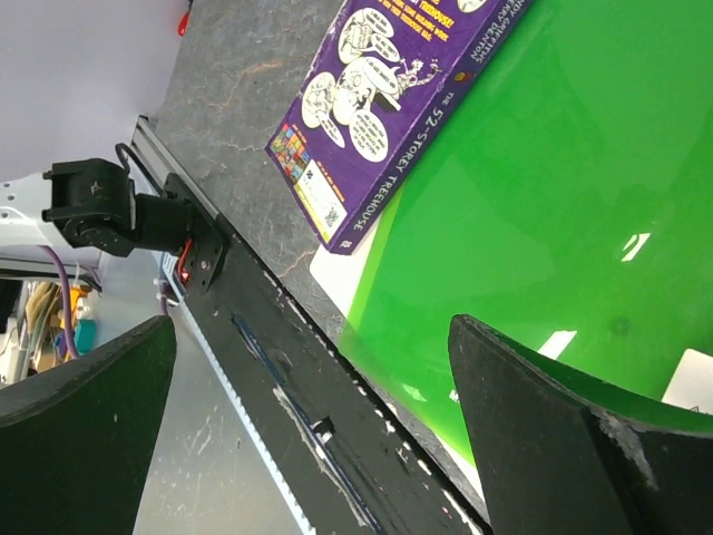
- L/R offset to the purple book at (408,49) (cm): 5.8 to the right
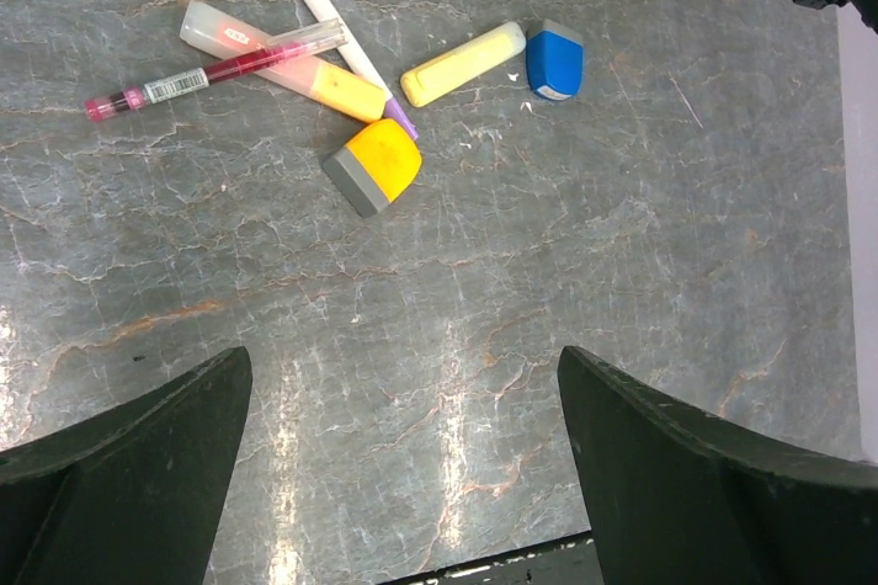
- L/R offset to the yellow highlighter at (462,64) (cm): 3.9 to the right
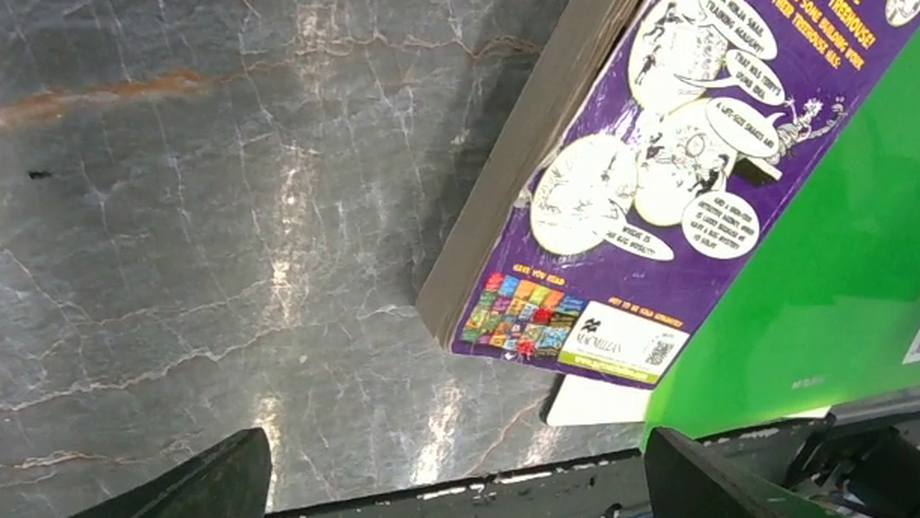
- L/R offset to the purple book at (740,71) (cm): 9.5 to the right
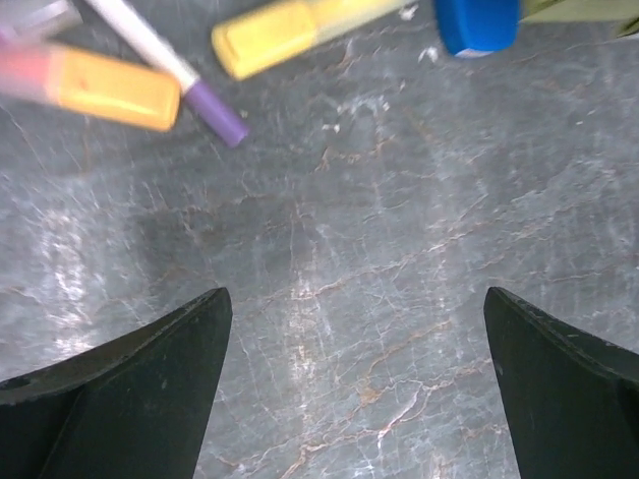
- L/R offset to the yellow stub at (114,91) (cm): 9.6 to the left
